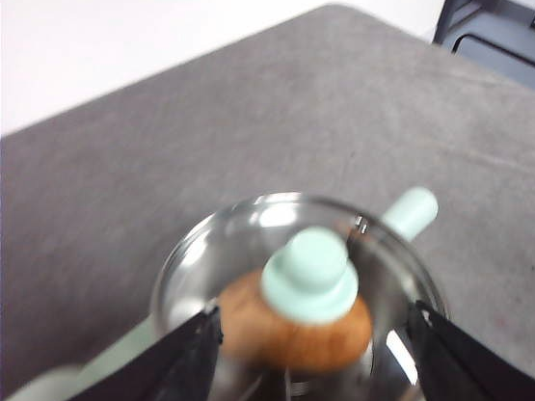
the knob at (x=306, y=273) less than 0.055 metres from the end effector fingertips No.
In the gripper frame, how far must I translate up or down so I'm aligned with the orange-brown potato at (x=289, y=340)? Move 0.073 metres down.
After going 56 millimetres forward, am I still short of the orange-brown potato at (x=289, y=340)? Yes.
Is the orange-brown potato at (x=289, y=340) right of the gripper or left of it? Looks like left.
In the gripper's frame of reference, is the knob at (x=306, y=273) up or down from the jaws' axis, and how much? You'd move 0.028 metres down.
